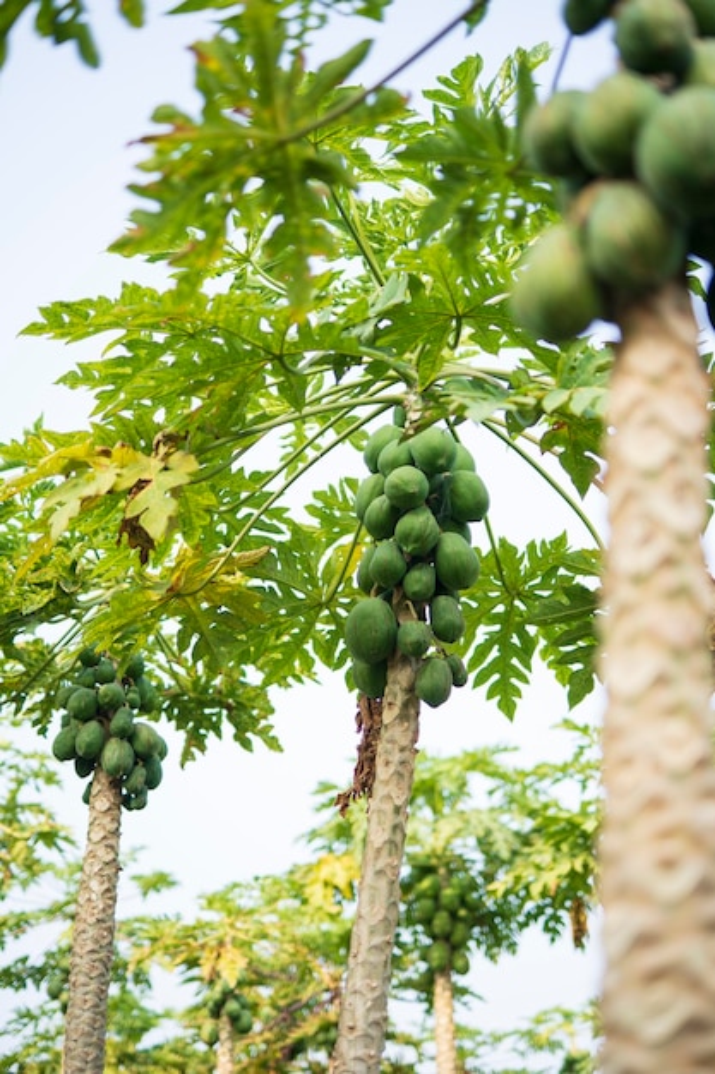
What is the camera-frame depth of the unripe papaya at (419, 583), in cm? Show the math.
Edges: (419, 562), (419, 604)
Real size across the view ≈ 11.2 cm
Size in pixels = 604 - 562 = 42 px
Focal length ≈ 1160 px
Distance = focal length × real size / size in pixels = 1160 × 11.2 / 42 = 309.3 cm
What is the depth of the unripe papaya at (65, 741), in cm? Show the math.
Edges: (65, 727), (63, 762)
Real size across the view ≈ 15.7 cm
Size in pixels = √((65 - 63)² + (762 - 727)²) = 35 px
Distance = focal length × real size / size in pixels = 1160 × 15.7 / 35 = 520.3 cm
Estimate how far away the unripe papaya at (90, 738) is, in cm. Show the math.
Edges: (90, 720), (90, 760)
Real size across the view ≈ 17.9 cm
Size in pixels = 760 - 720 = 40 px
Distance = focal length × real size / size in pixels = 1160 × 17.9 / 40 = 519.1 cm
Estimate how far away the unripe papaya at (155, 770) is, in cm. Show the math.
Edges: (153, 755), (154, 790)
Real size across the view ≈ 16.1 cm
Size in pixels = √((154 - 153)² + (790 - 755)²) = 35 px
Distance = focal length × real size / size in pixels = 1160 × 16.1 / 35 = 533.6 cm
